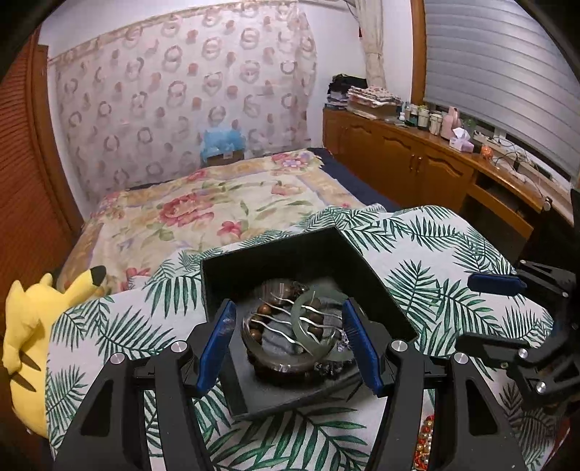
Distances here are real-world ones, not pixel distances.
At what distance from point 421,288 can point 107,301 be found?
0.379m

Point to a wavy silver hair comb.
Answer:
(290, 328)

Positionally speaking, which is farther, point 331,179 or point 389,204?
point 331,179

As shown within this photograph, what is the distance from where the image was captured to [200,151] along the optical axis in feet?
5.568

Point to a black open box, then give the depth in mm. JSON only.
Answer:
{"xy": [276, 254], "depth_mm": 199}

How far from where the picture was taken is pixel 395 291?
22.0cm

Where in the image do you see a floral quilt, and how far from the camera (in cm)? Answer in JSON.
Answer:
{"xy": [218, 203], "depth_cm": 92.9}

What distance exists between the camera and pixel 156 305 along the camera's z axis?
0.208m

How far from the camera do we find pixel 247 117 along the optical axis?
1679 mm

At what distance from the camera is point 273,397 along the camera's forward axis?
0.144 metres

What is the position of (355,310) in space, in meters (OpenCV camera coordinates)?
(0.033, 0.032, 0.105)

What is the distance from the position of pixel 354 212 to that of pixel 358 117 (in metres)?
1.391

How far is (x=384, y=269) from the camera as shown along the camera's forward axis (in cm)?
24.4

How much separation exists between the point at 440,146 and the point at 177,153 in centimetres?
194.8

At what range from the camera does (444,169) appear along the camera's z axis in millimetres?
989

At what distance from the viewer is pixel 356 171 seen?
1779 mm

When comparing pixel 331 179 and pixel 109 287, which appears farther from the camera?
pixel 331 179

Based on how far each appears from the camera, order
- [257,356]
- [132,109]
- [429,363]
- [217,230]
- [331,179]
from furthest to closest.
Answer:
[132,109], [331,179], [217,230], [257,356], [429,363]

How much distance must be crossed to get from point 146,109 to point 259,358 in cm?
197.0

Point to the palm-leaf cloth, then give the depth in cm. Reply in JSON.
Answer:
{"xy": [417, 246], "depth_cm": 26.9}

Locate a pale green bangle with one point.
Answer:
(301, 308)

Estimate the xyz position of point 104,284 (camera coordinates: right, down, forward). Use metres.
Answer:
(-0.612, 0.126, 0.539)

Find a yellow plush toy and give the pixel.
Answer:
(33, 326)
